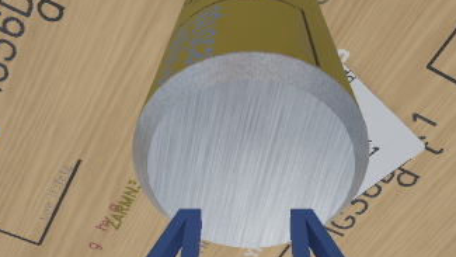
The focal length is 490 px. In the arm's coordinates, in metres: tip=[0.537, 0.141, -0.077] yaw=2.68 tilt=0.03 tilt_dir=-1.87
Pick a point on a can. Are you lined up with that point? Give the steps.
Can: at (250, 103)
Spot straight below the gripper: (246, 169)
Gap right in the image ≈ 0.001 m
Gap up in the image ≈ 0.016 m
Image right, in the arm's axes = (cos(yaw), sin(yaw)) = (cos(2.68), sin(2.68)) = (-0.895, 0.445)
Image up, in the arm's axes = (-sin(yaw), cos(yaw)) = (-0.445, -0.895)
Move = gap right · image right + gap up · image up = 0.001 · (-0.895, 0.445) + 0.016 · (-0.445, -0.895) = (-0.008, -0.014) m
Goal = tip + move = (0.537, 0.141) + (-0.008, -0.014) = (0.529, 0.127) m
Distance to move = √((-0.008)² + (-0.014)²) = 0.016 m
Lined up (within 0.02 m)? 0.016 < 0.02, so yes
